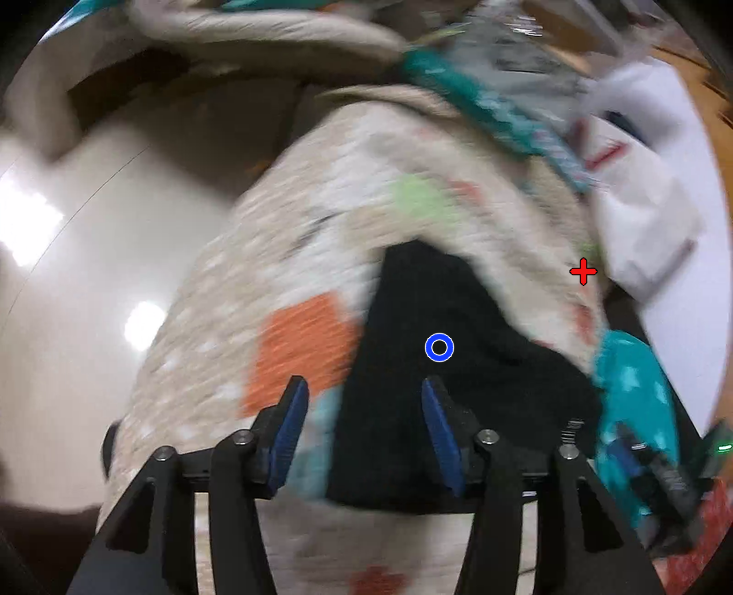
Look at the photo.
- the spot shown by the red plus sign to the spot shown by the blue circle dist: 56.6 cm
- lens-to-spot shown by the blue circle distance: 21.6 cm
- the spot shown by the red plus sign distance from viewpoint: 52.0 cm
